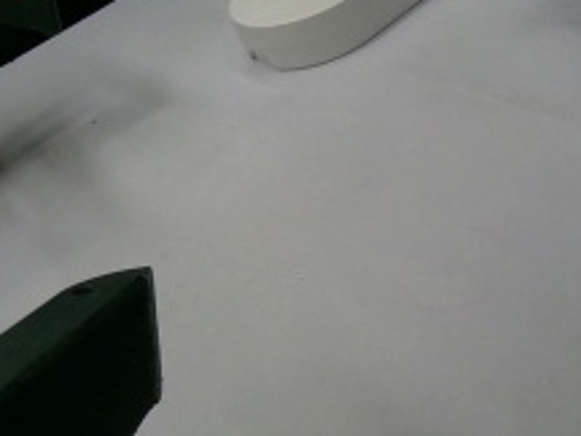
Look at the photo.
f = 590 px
<question>I'm trying to figure out how much farther back pixel column 235, row 74 is than pixel column 246, row 141. Any idea? (in inches)</question>
<answer>around 2.3 inches</answer>
<question>Does pixel column 286, row 63 fall at a range of less than 6 inches from the camera? (Y/N)</question>
<answer>N</answer>
<question>How far apart are pixel column 256, row 71 and pixel column 246, row 141 in real space, point to point? (in inches)</question>
<answer>around 2.8 inches</answer>
